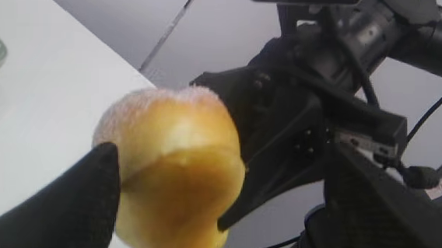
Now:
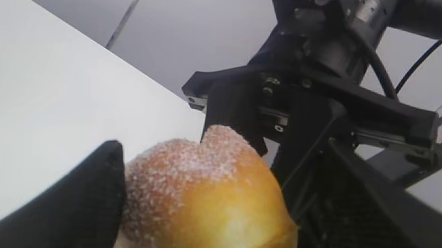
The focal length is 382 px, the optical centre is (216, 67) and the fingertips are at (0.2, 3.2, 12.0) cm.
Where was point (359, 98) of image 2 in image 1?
[335, 97]
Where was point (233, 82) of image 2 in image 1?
[229, 77]
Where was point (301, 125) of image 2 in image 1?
[278, 112]
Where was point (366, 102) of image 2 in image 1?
[341, 101]
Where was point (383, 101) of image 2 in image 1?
[358, 102]
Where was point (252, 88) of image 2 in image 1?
[246, 82]
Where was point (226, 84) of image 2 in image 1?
[223, 78]
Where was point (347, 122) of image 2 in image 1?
[322, 117]
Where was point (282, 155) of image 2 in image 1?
[258, 136]
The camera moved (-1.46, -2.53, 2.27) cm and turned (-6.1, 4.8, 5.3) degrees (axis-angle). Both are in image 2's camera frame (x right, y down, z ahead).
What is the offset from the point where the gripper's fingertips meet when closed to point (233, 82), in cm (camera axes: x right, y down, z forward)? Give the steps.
In image 1: (229, 77)
Lens distortion: small
Without the rotation = (229, 77) rotated by (6.1, -4.8, -5.3) degrees = (196, 37)
Disparity in y = 37 - 82 = -45 px
Pixels from centre = 37 - 67 = -30 px
Depth = (focal length * move down - pixels from centre * move ahead) / disparity = (382 * (-2.53) - (-30) * 2.27) / (-45) = (-966.46 - (-68.1)) / (-45) = -898.36 / (-45) = 20.0 cm
Right of the camera = (x - centre x) * depth / focal length = (233 - 216) * 20.0 / 382 = 0.9 cm
Down from the camera = (y - centre y) * depth / focal length = (82 - 67) * 20.0 / 382 = 0.8 cm
From the fingertips = (right, down, depth) - fingertips = (0.9, 0.8, 20.0) - (0.2, 3.2, 12.0) = (0.7, -2.4, 8.0) cm
Between the fingers? no
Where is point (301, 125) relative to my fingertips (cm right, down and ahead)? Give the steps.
In image 1: (278, 112)
Lens distortion: small
Without the rotation = (278, 112) rotated by (6.1, -4.8, -5.3) degrees = (247, 67)
Disparity in y = 67 - 125 = -58 px
Pixels from centre = 67 - 67 = 0 px
Depth = (focal length * move down - pixels from centre * move ahead) / disparity = (382 * (-2.53) - 0 * 2.27) / (-58) = (-966.46 - 0) / (-58) = -966.46 / (-58) = 16.7 cm
Right of the camera = (x - centre x) * depth / focal length = (301 - 216) * 16.7 / 382 = 3.7 cm
Down from the camera = (y - centre y) * depth / focal length = (125 - 67) * 16.7 / 382 = 2.5 cm
From the fingertips = (right, down, depth) - fingertips = (3.7, 2.5, 16.7) - (0.2, 3.2, 12.0) = (3.5, -0.7, 4.7) cm
Between the fingers? no
